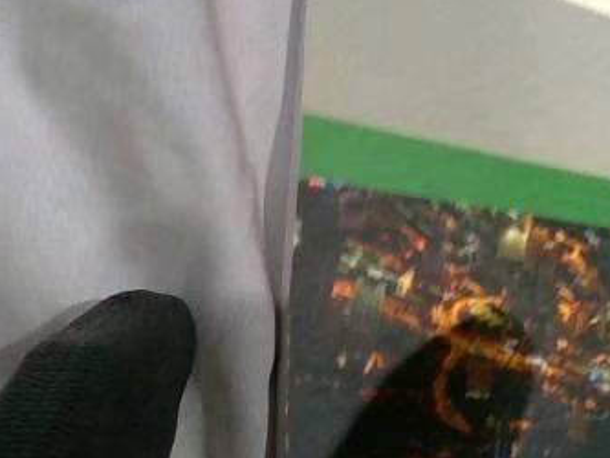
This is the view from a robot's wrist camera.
Depth reading at the point at (341, 32), in inches?
4.5

depth from camera for the point at (50, 290)
(Unit: inches)
3.9

How far off is the point at (460, 228) from whoever took this picture, in inches?
4.7

what is distance between the point at (458, 394) and the point at (548, 138)
(Unit: inches)
1.9

Give me the range from the camera to the point at (548, 138). (Unit: inches)
5.0

What depth would a depth sensor at the camera report for the point at (305, 99), in inches?
4.4

I need to know: is the point at (458, 394) over 7.5 inches from the camera? Return a boolean.
false

Given 2 inches, is the point at (21, 171) nearer the camera than that? Return a boolean.
false

